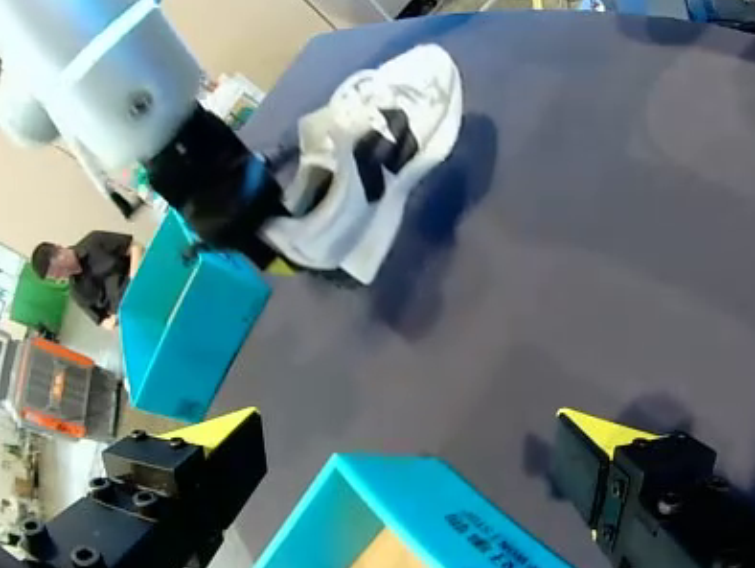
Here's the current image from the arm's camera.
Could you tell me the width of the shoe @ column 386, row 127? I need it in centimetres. About 13.0 centimetres across.
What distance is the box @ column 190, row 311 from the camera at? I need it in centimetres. Estimated at 56.4 centimetres.
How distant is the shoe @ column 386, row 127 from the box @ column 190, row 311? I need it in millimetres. My estimate is 425 millimetres.
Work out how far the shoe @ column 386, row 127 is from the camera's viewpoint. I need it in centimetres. Close to 37.1 centimetres.
